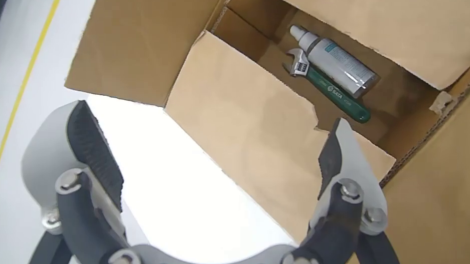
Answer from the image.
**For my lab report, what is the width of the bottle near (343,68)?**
4.0 cm.

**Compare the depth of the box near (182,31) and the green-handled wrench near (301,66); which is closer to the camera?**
The box.

